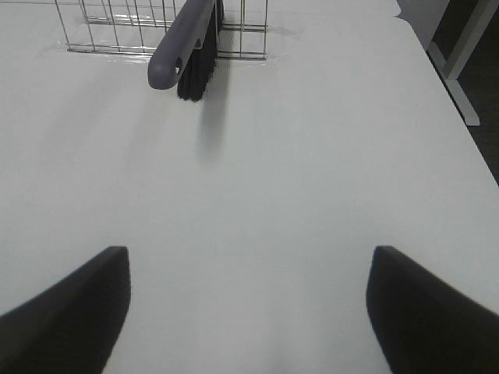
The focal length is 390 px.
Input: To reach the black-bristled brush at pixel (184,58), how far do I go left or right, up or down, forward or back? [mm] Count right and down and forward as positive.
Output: [-57, -41, 295]
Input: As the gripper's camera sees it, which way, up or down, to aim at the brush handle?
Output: up
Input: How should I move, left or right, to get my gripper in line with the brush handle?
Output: left
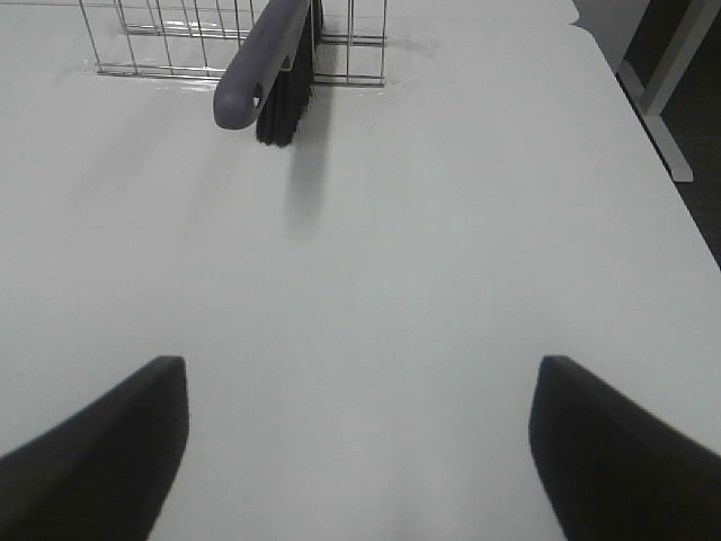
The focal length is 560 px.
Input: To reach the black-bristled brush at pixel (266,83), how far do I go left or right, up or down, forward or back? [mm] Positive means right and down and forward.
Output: [-57, -41, 296]
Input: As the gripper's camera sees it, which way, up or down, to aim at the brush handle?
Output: up
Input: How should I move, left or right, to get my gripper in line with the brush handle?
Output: left
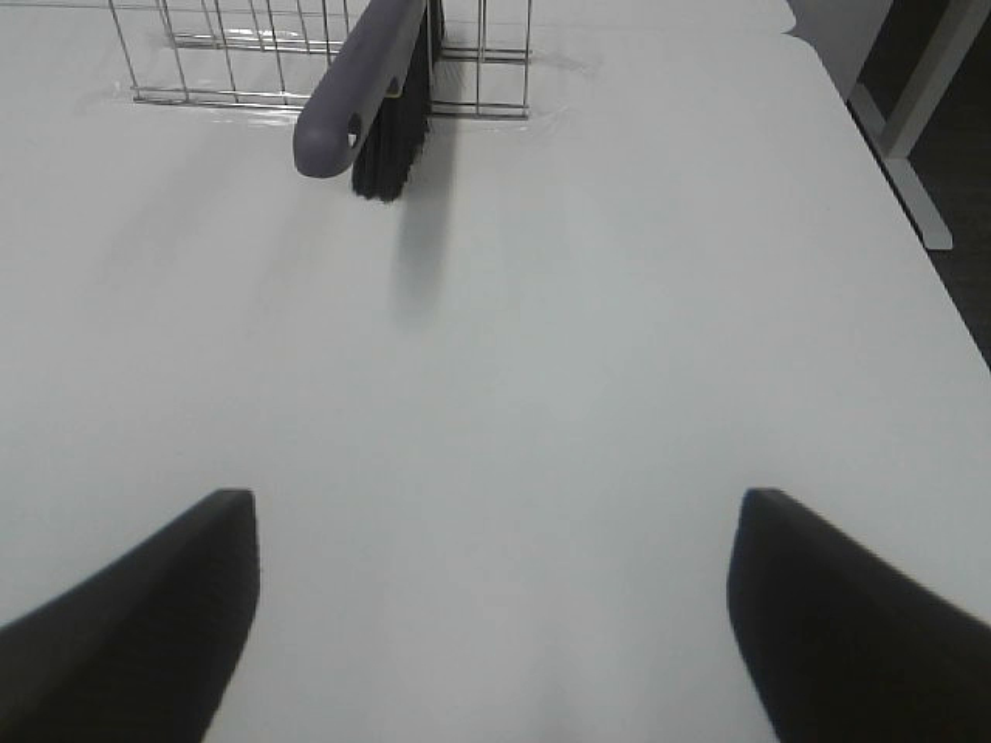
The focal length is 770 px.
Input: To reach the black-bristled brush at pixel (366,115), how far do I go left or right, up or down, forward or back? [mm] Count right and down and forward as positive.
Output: [-57, -41, 296]
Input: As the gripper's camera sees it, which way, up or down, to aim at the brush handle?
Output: up
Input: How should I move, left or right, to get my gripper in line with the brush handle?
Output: left
